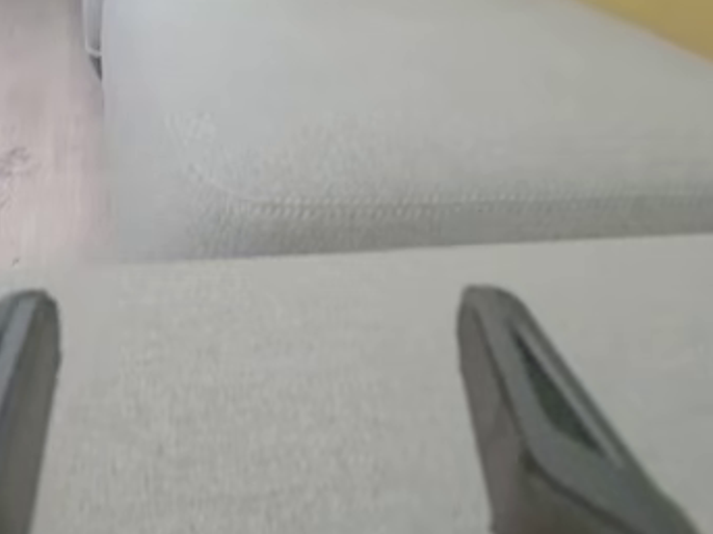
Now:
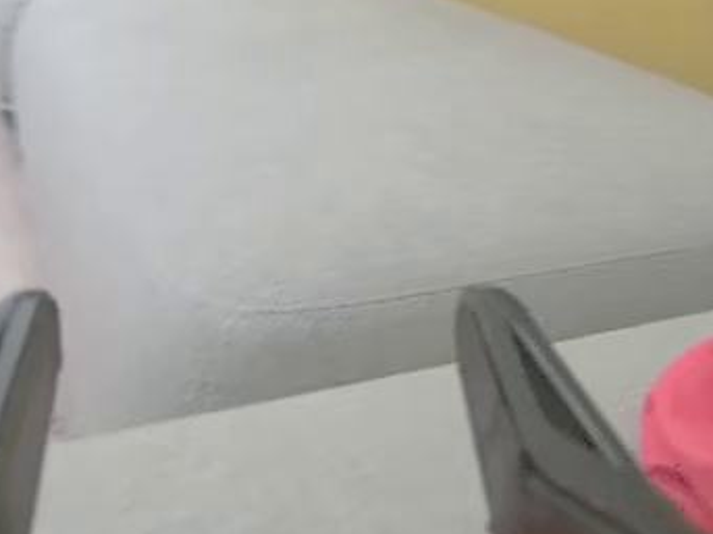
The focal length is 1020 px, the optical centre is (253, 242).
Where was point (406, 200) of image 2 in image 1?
[420, 127]
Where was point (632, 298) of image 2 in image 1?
[619, 234]
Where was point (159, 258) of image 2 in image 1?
[190, 156]
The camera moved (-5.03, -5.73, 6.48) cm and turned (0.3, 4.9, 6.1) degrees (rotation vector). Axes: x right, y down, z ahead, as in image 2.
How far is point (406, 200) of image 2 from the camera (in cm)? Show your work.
Match in image 1: (420, 127)
Lens distortion: small
With the camera's turn undone = (420, 127) rotated by (-0.3, -4.9, -6.1) degrees = (319, 121)
Disparity in x = 319 - 406 = -87 px
Pixels from centre = 319 - 253 = 66 px
Depth = (focal length × move right - pixels from centre × move ahead) / disparity = (1020 × (-5.03) - 66 × 6.48) / (-87) = (-5130.6 - 427.68) / (-87) = -5558.28 / (-87) = 63.9 cm
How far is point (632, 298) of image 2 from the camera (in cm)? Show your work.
Match in image 1: (619, 234)
Lens distortion: small
With the camera's turn undone = (619, 234) rotated by (-0.3, -4.9, -6.1) degrees = (521, 206)
Disparity in x = 521 - 632 = -111 px
Pixels from centre = 521 - 253 = 268 px
Depth = (focal length × move right - pixels from centre × move ahead) / disparity = (1020 × (-5.03) - 268 × 6.48) / (-111) = (-5130.6 - 1736.64) / (-111) = -6867.24 / (-111) = 61.9 cm
